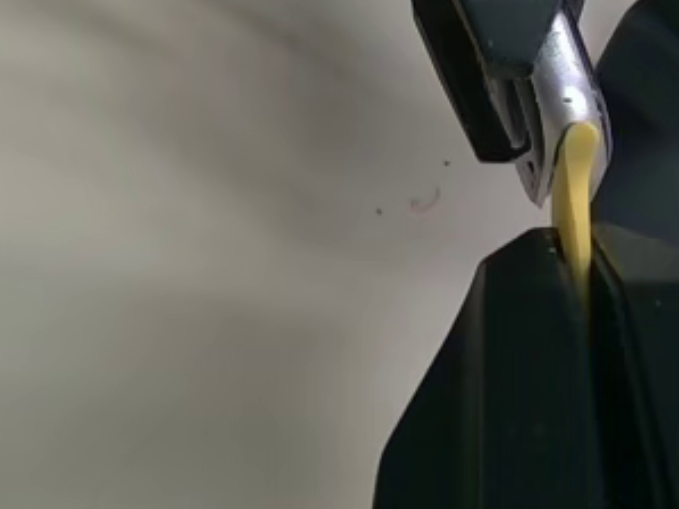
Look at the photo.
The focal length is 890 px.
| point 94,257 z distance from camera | 15.5 centimetres |
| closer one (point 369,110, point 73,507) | point 73,507 |
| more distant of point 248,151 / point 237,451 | point 248,151 |
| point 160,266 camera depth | 16.1 centimetres |
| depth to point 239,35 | 19.3 centimetres |
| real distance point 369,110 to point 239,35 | 3.3 centimetres |
